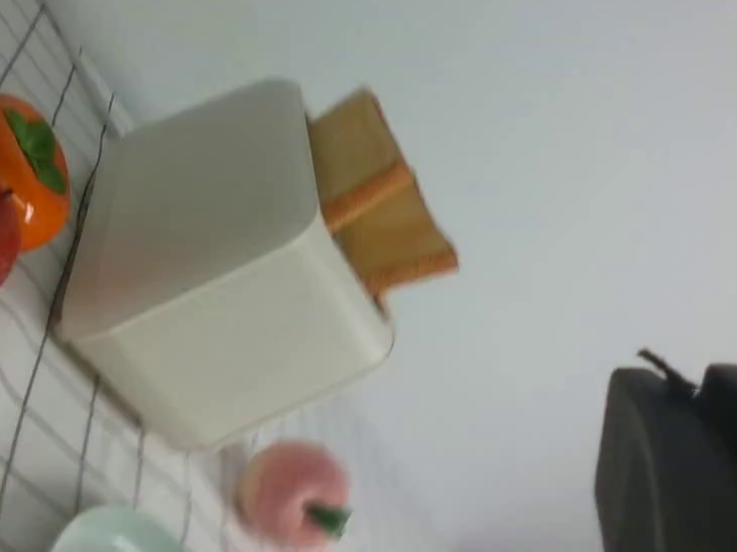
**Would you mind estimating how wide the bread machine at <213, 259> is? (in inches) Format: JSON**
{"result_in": 5.9}

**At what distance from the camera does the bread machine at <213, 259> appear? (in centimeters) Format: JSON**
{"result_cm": 46.6}

